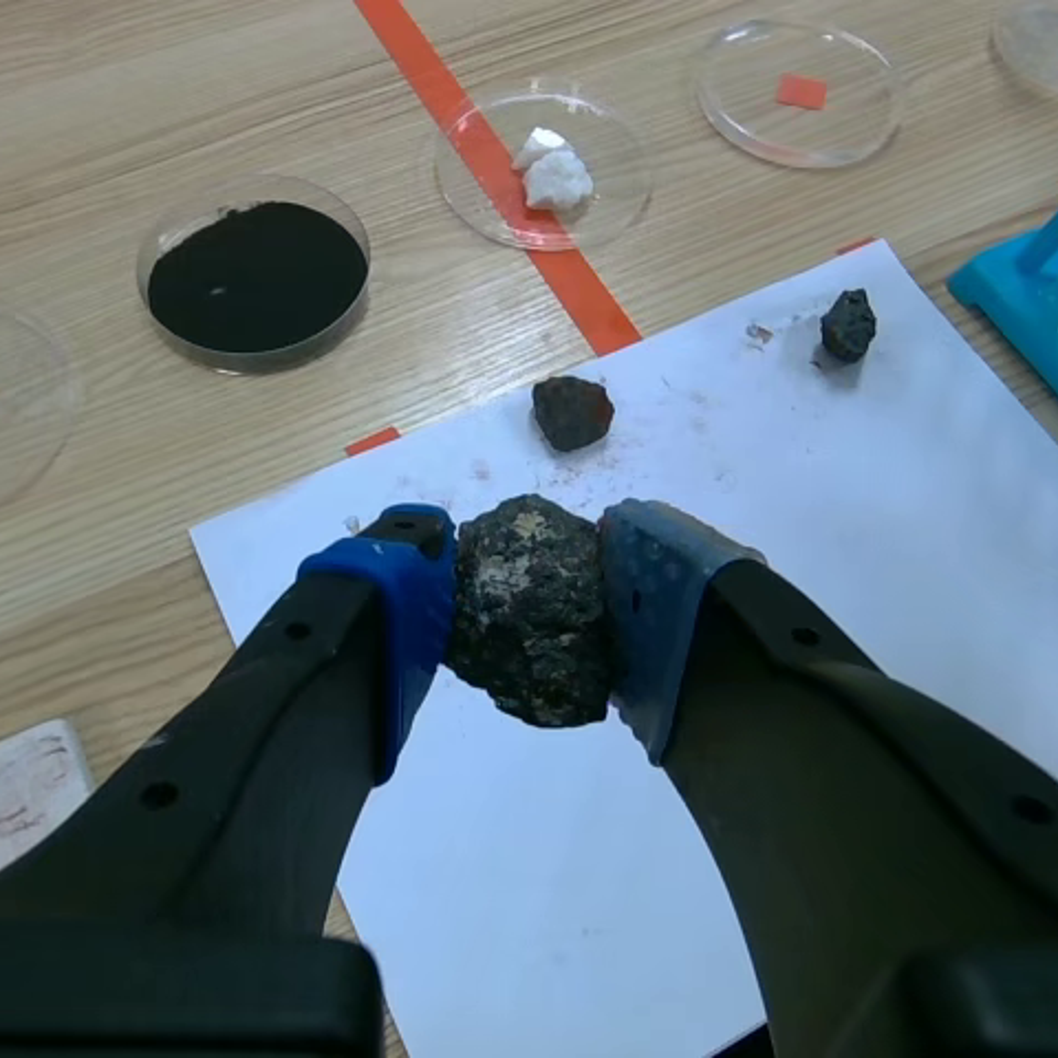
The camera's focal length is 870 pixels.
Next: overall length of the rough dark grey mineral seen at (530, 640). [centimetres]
about 3.6 centimetres
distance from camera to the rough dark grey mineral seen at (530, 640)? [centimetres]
about 12.9 centimetres
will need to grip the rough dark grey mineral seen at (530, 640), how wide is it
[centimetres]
about 2.2 centimetres
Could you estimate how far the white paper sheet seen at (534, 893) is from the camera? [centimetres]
about 24.2 centimetres
